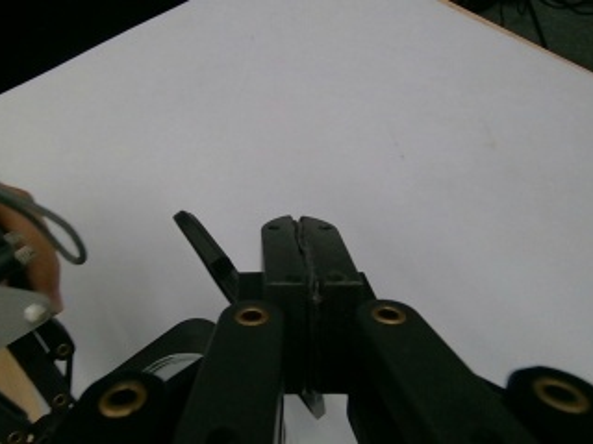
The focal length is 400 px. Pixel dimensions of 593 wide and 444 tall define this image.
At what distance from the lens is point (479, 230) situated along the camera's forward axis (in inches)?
11.77

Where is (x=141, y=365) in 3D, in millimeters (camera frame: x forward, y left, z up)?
(178, 71, -66)

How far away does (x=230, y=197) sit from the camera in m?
0.321

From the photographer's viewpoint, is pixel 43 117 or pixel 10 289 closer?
pixel 10 289

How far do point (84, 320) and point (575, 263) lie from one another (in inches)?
13.31

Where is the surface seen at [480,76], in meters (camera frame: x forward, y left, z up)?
(0.379, -0.166, 0.132)

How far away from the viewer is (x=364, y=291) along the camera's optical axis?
0.083 m

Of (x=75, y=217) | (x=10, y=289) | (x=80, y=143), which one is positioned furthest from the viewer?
(x=80, y=143)

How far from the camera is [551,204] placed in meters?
0.309

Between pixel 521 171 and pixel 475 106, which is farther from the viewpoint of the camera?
pixel 475 106

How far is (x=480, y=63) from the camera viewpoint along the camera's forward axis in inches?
15.26

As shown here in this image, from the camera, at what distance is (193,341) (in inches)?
7.23

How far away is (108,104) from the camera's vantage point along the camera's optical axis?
380mm

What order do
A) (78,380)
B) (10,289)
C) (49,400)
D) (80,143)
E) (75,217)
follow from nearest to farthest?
1. (10,289)
2. (49,400)
3. (78,380)
4. (75,217)
5. (80,143)

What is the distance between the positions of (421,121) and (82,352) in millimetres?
320

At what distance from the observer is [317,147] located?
344 millimetres

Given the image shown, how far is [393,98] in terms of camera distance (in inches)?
14.53

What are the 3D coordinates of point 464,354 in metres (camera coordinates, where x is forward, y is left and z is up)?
(0.256, -0.102, -0.082)

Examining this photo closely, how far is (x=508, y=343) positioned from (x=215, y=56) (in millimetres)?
360

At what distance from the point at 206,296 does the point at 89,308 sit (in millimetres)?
85

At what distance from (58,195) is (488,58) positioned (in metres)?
0.408

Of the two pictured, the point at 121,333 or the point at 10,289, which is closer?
the point at 10,289
